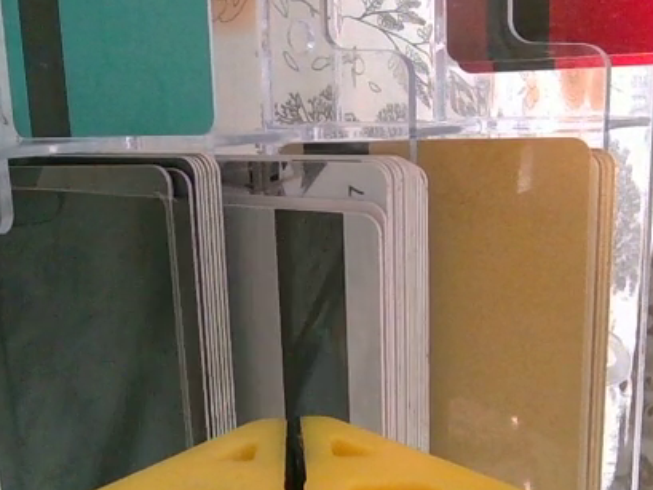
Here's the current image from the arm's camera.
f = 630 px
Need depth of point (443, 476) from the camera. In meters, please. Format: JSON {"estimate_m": 0.073}
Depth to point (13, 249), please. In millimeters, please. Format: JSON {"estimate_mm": 119}
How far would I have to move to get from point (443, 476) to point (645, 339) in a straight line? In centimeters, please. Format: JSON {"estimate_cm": 53.7}
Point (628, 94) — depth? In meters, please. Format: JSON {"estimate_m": 0.408}
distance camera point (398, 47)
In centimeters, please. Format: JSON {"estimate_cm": 21.9}
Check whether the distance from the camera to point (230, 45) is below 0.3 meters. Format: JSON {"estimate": true}
